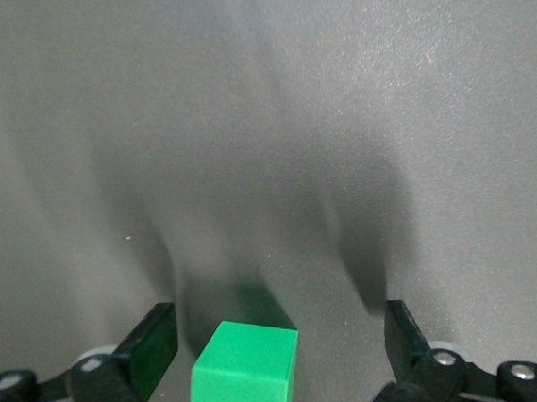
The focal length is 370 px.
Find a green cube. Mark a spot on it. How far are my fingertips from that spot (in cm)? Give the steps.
Where the fingertips would meet: at (282, 326), depth ≈ 16.4 cm
Green cube: at (245, 368), depth ≈ 12.9 cm
Forward = object depth − fingertip depth = 12.9 − 16.4 = -3.5 cm
Right of the fingertips ≈ -1.1 cm
Down from the fingertips ≈ 0.2 cm
Straight-line distance = √(forward² + right² + down²) = √((-3.5)² + (-1.1)² + 0.2²) = 3.7 cm
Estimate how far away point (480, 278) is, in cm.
14.7
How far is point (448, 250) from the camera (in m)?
0.146
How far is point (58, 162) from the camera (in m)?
0.153
